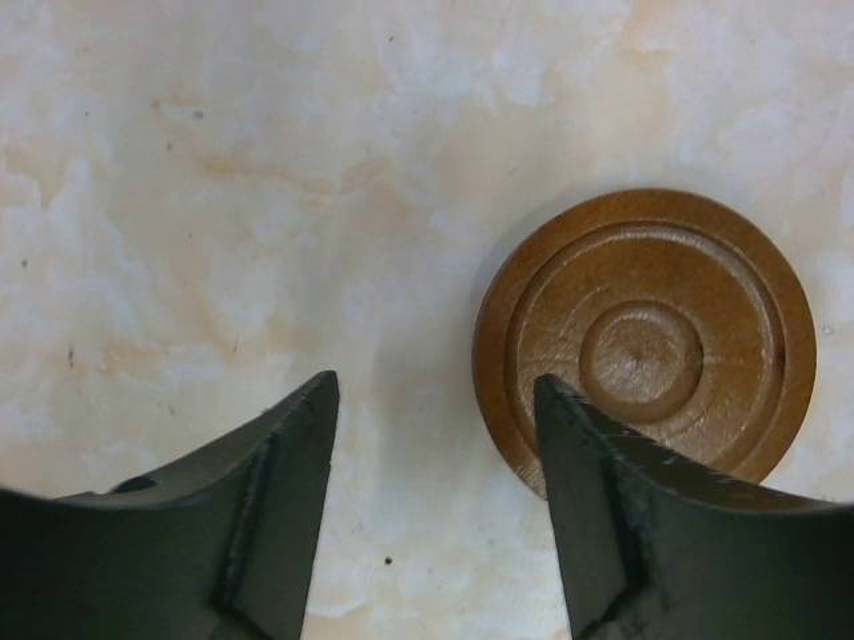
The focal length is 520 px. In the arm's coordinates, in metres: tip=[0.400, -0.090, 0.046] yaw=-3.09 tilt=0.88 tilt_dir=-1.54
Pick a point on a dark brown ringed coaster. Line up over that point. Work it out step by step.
Dark brown ringed coaster: pixel (647, 350)
Spot straight below the gripper: (436, 378)
Gap right in the picture ≈ 0.070 m
Gap up in the picture ≈ 0.009 m
Picture right, in the arm's axes = (cos(yaw), sin(yaw)) = (cos(-3.09), sin(-3.09)) = (-0.999, -0.052)
Picture up, in the arm's axes = (-sin(yaw), cos(yaw)) = (0.052, -0.999)
Move = gap right · picture right + gap up · picture up = 0.070 · (-0.999, -0.052) + 0.009 · (0.052, -0.999) = (-0.069, -0.013) m
New position = tip + move = (0.400, -0.090) + (-0.069, -0.013) = (0.331, -0.103) m
Distance to move = √((-0.069)² + (-0.013)²) = 0.070 m
Lined up to begin with (within 0.02 m)? 0.070 ≥ 0.02, so no
